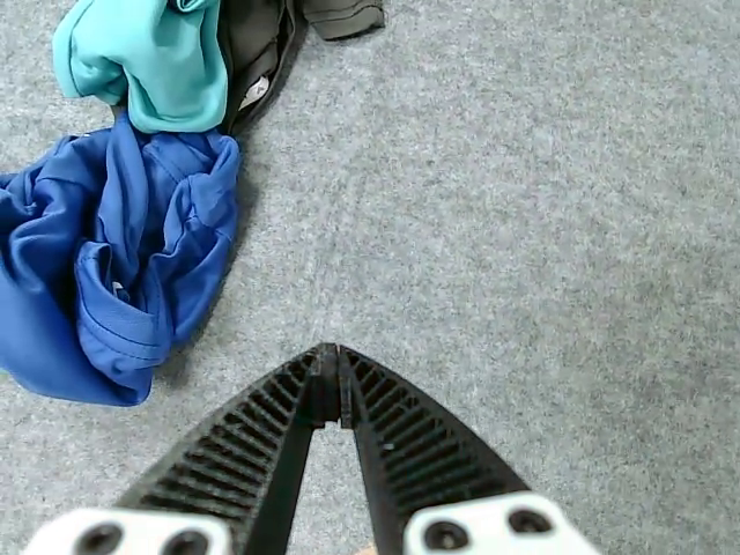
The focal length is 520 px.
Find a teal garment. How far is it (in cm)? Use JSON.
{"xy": [153, 49], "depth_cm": 25.6}
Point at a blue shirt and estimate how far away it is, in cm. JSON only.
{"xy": [119, 224], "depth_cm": 27.4}
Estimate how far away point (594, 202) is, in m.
0.31
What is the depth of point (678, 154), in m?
0.31
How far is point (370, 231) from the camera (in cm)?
32.4
